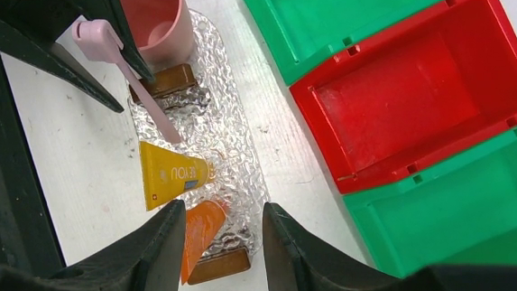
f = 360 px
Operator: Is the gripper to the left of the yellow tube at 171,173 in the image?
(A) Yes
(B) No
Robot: B
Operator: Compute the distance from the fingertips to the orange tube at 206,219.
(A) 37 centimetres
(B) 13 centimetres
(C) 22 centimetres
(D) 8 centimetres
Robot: B
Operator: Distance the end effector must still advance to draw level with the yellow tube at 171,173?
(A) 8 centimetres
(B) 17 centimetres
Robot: A
